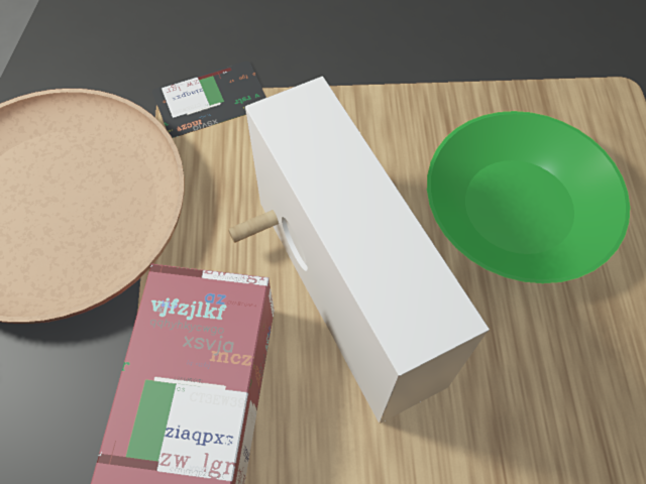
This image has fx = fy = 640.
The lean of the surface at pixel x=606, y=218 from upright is 51°.
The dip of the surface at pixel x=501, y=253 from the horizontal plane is 29°.
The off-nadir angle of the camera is 27°.
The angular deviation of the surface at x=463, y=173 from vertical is 61°.
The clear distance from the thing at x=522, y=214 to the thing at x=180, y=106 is 14.4 cm.
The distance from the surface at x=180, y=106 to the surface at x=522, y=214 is 28.5 cm.
